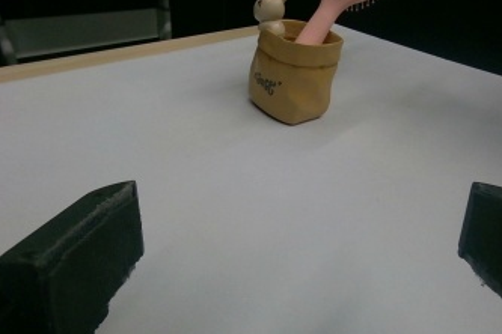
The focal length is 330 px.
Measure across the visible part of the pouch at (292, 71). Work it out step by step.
Physical size: about 7.5 cm
Opposite edges: (253, 63), (330, 80)
Size in the image = sqrt((330 - 253)^2 + (80 - 63)^2) = 79 px
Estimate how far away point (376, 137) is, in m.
0.320
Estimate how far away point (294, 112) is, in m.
0.303
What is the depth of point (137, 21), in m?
1.707
